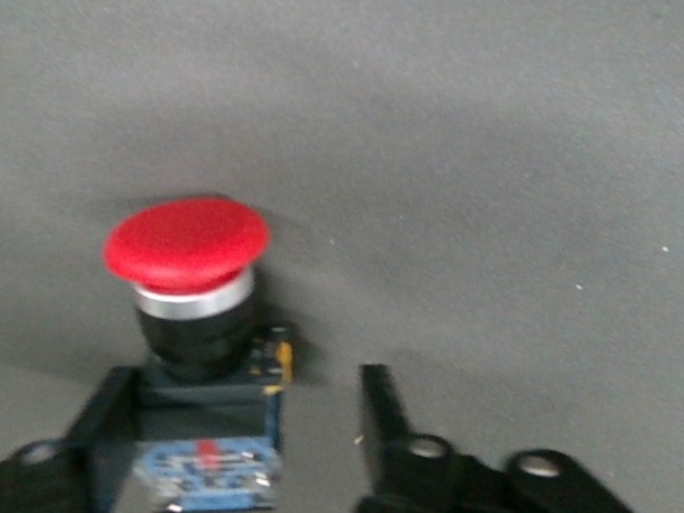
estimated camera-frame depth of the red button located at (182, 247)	13.5cm
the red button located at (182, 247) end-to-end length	3.9cm
